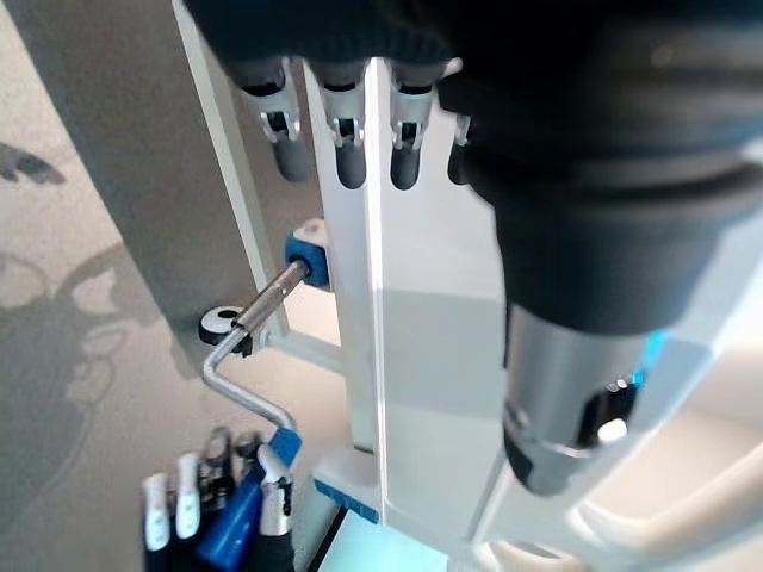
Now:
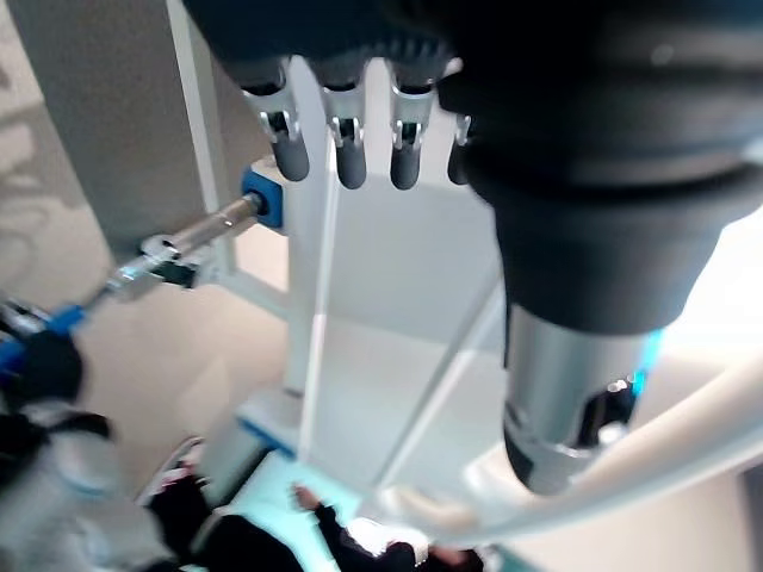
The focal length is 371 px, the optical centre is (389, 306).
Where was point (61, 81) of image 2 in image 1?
[116, 187]
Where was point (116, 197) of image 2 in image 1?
[174, 281]
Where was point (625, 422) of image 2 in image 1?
on the gripper
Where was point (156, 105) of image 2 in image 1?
[200, 192]
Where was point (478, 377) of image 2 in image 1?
hidden
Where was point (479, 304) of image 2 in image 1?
hidden
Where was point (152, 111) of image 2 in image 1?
[197, 198]
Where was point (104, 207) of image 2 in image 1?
[165, 292]
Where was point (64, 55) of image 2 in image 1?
[117, 163]
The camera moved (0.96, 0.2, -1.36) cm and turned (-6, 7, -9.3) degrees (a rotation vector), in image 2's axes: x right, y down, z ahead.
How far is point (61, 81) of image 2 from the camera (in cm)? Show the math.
In image 1: (116, 187)
Lens distortion: small
With the camera's turn undone = (116, 187) rotated by (6, -7, 9.3) degrees = (53, 73)
Disparity in x = 53 - 61 = -8 px, too small to triangulate
Depth by eye ≈ 44.5 cm
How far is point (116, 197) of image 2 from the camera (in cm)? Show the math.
In image 1: (174, 281)
Lens distortion: small
With the camera's turn undone = (174, 281) rotated by (6, -7, 9.3) degrees = (115, 196)
Disparity in x = 115 - 116 = -1 px, too small to triangulate
Depth by eye ≈ 56.2 cm
